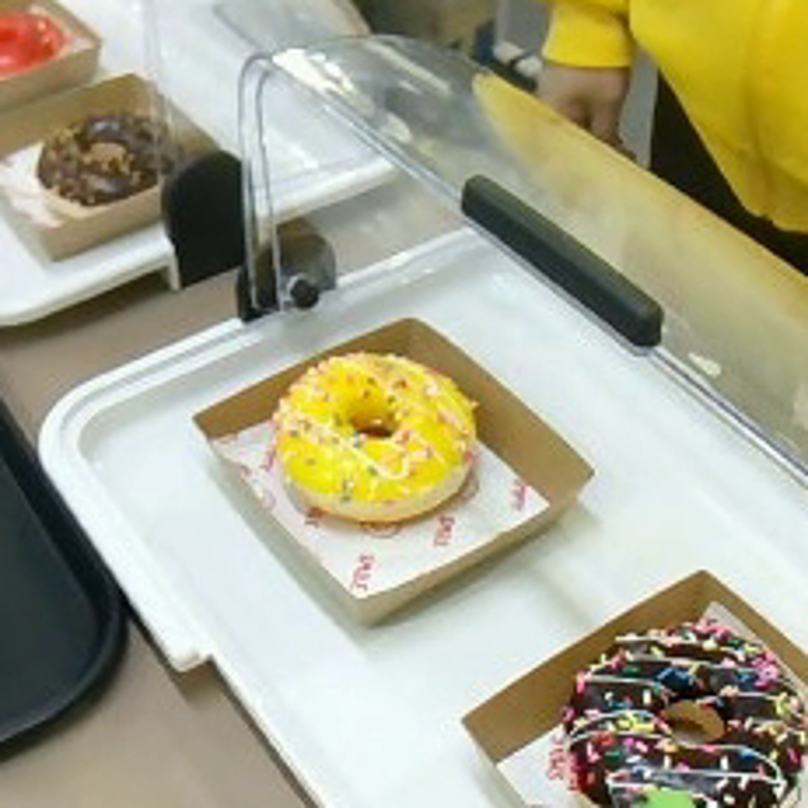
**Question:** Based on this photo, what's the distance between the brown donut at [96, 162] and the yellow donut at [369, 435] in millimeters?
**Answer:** Approximately 303 mm.

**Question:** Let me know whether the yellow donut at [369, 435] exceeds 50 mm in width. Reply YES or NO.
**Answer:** YES.

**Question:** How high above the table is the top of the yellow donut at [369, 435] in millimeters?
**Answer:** Approximately 41 mm.

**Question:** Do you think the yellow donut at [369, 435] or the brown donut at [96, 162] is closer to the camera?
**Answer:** The yellow donut.

